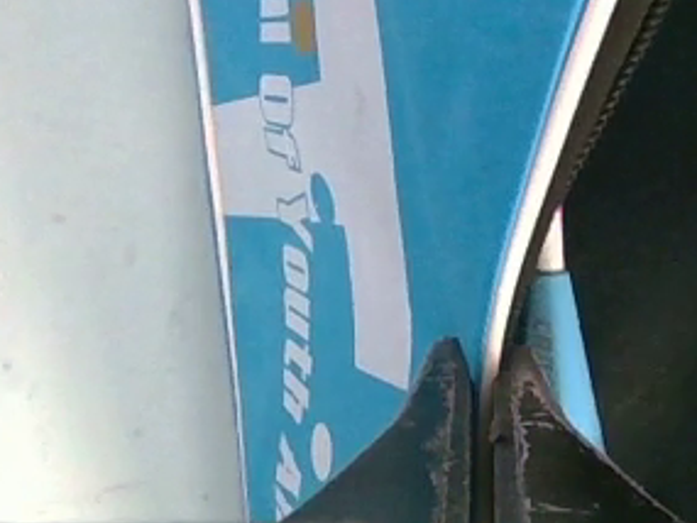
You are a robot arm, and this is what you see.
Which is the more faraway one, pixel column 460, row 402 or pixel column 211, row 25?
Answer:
pixel column 211, row 25
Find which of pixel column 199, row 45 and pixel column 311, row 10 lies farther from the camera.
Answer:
pixel column 199, row 45
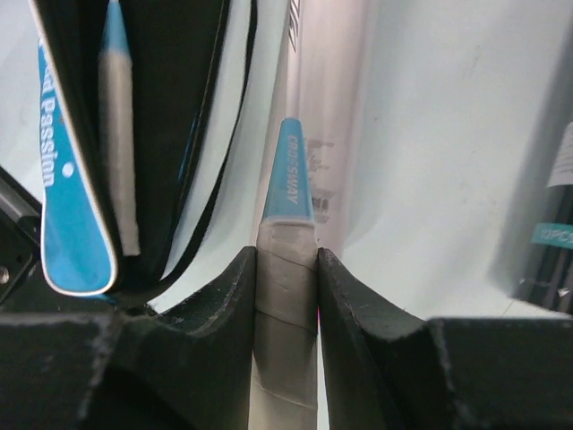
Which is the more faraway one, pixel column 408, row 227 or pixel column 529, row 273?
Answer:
pixel column 408, row 227
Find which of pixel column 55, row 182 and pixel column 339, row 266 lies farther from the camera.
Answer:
pixel column 55, row 182
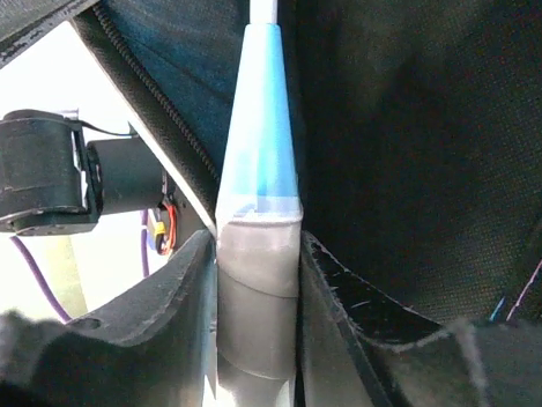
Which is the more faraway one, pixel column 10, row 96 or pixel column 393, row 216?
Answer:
pixel column 10, row 96
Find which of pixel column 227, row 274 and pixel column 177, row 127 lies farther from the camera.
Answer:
pixel column 177, row 127
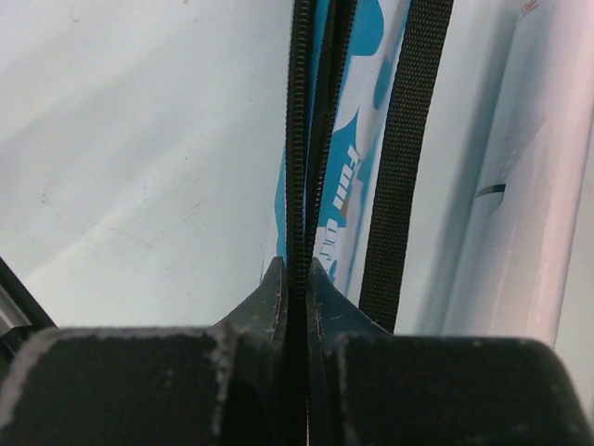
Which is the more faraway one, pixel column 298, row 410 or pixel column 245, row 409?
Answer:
pixel column 298, row 410
